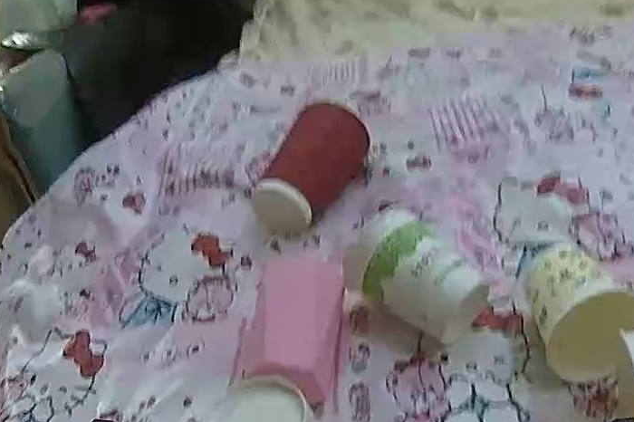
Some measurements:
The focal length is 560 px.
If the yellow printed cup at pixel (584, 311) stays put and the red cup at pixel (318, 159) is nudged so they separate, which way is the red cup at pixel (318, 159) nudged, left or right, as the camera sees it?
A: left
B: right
A
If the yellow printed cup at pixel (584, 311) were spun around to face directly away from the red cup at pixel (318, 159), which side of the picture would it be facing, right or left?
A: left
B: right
B
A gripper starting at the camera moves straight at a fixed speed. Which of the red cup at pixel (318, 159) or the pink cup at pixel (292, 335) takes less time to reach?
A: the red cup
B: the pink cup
B
